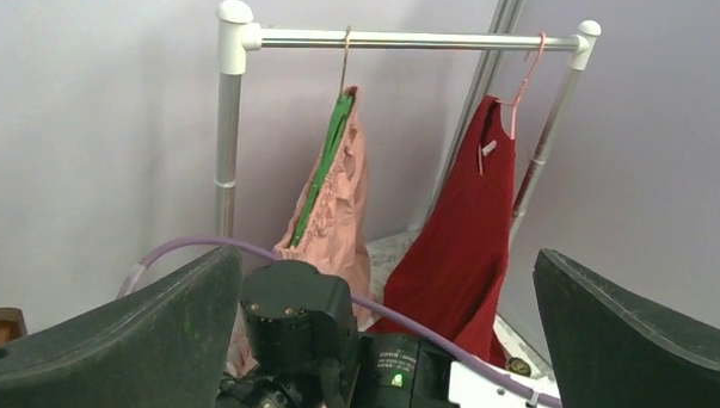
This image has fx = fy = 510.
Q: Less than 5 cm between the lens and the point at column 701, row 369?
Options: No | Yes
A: No
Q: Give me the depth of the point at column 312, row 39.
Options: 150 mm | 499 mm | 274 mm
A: 499 mm
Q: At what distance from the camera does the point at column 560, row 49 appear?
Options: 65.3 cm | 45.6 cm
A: 65.3 cm
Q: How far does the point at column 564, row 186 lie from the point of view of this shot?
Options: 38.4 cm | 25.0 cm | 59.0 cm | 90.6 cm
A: 90.6 cm
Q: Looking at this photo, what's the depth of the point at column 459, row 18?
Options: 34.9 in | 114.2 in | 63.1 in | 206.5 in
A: 34.9 in
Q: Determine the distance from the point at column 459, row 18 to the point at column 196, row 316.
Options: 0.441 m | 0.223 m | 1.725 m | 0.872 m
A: 0.872 m
